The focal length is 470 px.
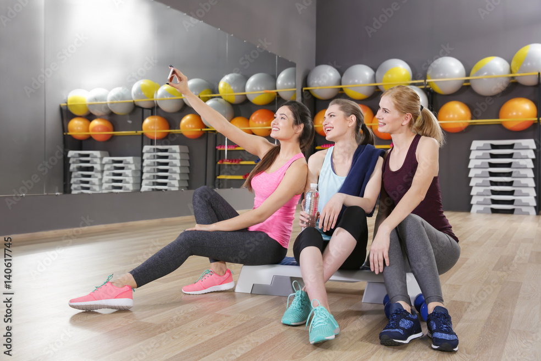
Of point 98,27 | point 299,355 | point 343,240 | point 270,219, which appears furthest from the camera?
point 98,27

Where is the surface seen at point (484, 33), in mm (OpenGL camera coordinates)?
(2885, 1979, -6318)

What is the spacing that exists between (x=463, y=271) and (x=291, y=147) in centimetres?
124

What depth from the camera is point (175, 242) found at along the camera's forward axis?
1636 millimetres

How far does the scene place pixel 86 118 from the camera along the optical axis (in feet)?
12.2

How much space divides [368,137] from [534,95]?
520 centimetres

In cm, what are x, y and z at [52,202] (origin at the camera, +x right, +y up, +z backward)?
(-162, -16, -348)

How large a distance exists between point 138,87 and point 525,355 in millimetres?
3704

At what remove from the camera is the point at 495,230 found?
13.8ft

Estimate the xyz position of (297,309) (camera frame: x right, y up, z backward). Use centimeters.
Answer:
(9, -41, -149)

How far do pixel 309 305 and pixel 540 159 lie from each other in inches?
221

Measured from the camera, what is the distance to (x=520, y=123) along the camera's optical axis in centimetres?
570

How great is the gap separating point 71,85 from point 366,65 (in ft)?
14.9

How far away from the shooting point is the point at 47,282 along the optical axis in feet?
6.68

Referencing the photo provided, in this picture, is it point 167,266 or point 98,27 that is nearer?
point 167,266

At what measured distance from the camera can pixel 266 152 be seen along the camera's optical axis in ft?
6.33

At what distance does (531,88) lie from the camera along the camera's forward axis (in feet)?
19.5

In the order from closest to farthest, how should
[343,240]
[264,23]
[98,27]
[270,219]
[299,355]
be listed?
[299,355] < [343,240] < [270,219] < [98,27] < [264,23]

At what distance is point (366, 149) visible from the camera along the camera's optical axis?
1.70 m

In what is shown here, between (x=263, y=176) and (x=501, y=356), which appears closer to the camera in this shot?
(x=501, y=356)

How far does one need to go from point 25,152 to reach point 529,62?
215 inches

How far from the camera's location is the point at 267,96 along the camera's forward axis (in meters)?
5.95
